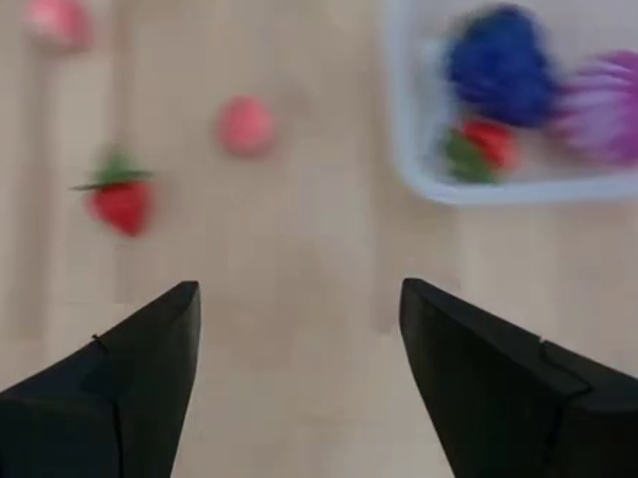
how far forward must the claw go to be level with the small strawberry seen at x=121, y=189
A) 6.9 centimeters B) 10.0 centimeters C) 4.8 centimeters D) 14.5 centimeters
D)
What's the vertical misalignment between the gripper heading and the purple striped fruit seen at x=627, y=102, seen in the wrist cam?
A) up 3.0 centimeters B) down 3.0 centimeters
A)
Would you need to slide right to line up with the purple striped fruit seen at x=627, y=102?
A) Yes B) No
A)
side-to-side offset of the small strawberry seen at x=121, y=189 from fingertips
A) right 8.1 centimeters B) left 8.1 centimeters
B)
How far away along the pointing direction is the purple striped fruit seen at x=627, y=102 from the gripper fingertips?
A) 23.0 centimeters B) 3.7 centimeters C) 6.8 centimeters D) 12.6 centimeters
D)
